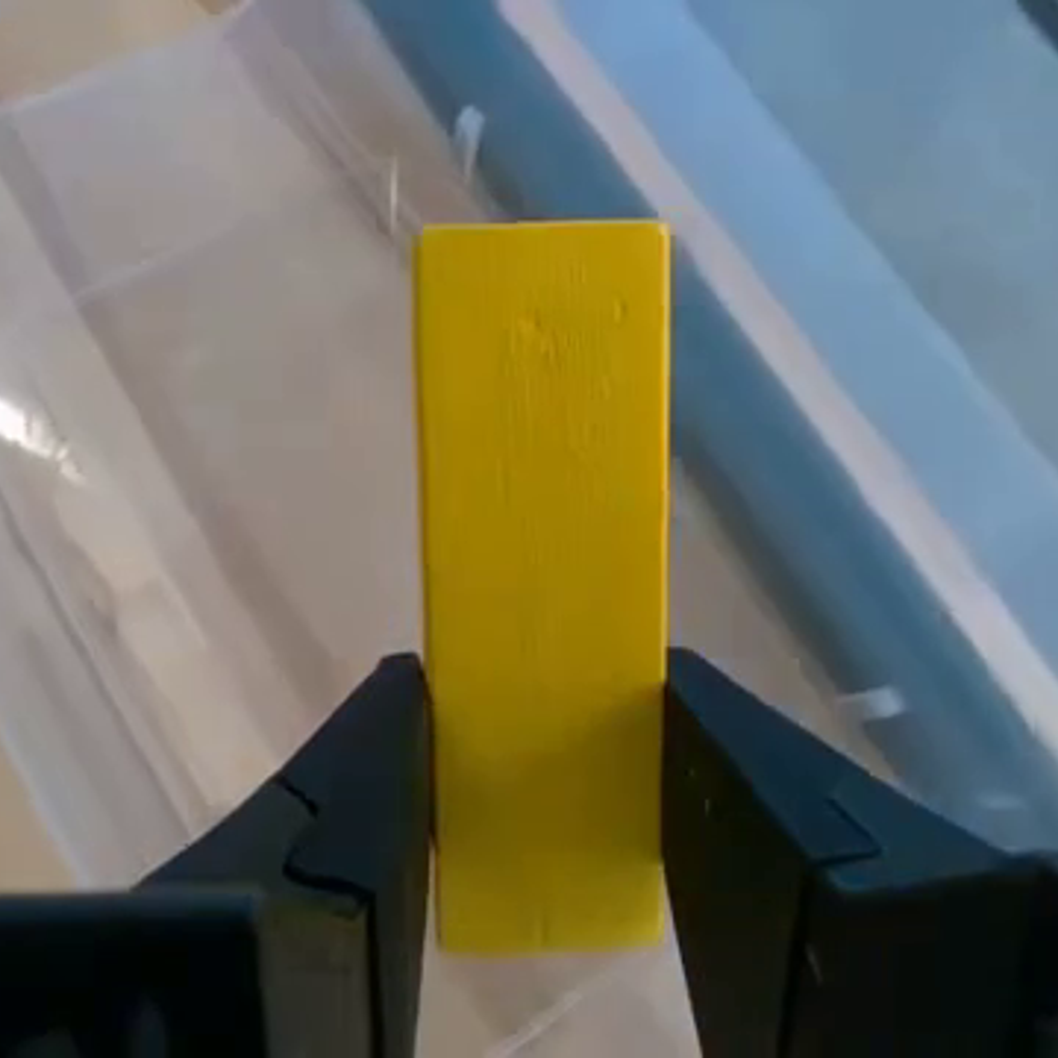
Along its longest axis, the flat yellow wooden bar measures 7.2 centimetres.
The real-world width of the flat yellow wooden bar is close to 2.4 centimetres.
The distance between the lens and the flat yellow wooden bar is 9.1 centimetres.
